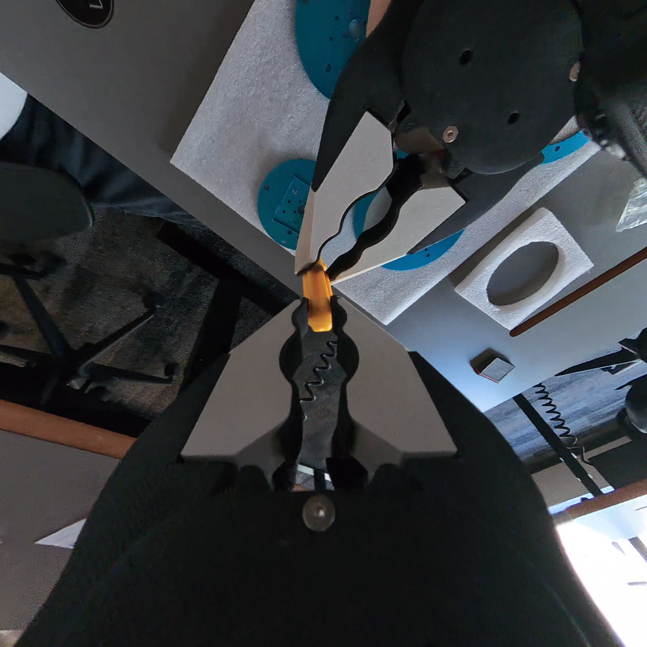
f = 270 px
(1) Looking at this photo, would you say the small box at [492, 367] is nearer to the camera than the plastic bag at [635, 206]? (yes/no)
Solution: no
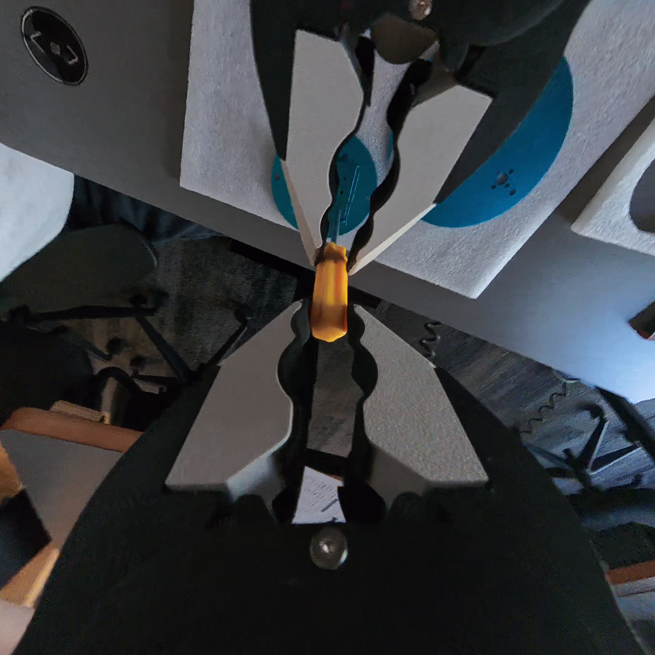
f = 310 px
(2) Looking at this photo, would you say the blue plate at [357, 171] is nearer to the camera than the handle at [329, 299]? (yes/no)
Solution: no
